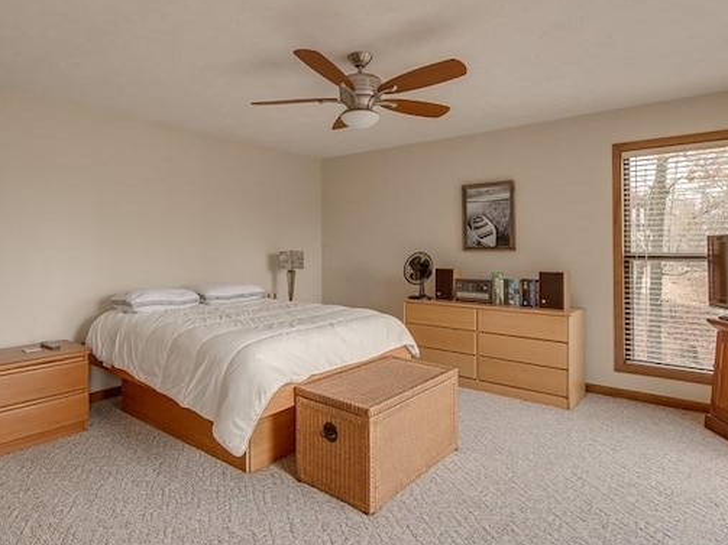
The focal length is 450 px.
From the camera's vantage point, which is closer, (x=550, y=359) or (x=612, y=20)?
(x=612, y=20)

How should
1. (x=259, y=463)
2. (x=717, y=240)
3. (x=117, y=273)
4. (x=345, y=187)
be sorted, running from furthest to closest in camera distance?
(x=345, y=187) > (x=117, y=273) > (x=717, y=240) > (x=259, y=463)

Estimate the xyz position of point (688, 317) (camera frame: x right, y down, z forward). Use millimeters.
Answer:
(2596, 362, 3713)

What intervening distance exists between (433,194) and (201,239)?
2.51 meters

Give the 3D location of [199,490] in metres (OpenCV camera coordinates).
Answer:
(-0.88, 1.16, 2.33)

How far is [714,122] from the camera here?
353 centimetres

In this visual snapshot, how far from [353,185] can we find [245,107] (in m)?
2.12

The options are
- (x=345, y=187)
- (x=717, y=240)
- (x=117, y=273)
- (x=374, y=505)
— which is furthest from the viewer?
(x=345, y=187)

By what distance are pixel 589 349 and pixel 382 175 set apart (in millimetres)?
2873

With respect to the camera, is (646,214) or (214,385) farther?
(646,214)

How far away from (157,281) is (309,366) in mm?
2286

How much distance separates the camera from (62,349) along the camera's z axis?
3.11 meters

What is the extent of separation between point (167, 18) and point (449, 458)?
9.61 feet

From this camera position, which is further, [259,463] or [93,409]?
[93,409]

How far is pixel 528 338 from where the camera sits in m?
3.88

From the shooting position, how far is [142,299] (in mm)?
3524

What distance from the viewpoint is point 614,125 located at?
12.8 feet

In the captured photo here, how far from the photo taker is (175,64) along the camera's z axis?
2.84 meters

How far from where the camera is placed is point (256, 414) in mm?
2302

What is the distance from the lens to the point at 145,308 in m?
3.53

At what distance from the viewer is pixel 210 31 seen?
7.95 feet

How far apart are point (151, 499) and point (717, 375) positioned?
3720 millimetres

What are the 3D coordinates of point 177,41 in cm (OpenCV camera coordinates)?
(-107, -132, 253)
